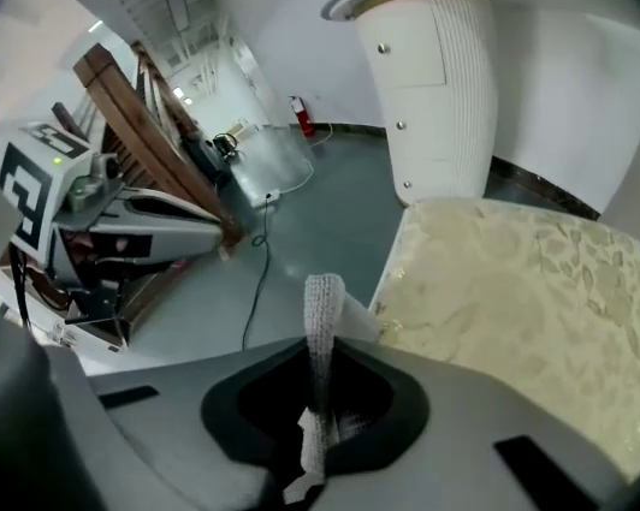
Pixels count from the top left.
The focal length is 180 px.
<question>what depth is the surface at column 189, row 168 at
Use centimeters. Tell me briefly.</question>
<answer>Approximately 70.4 cm.</answer>
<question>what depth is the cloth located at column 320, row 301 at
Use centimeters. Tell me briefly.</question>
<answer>Approximately 9.1 cm.</answer>
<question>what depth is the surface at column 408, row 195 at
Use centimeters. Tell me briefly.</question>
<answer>Approximately 66.2 cm.</answer>
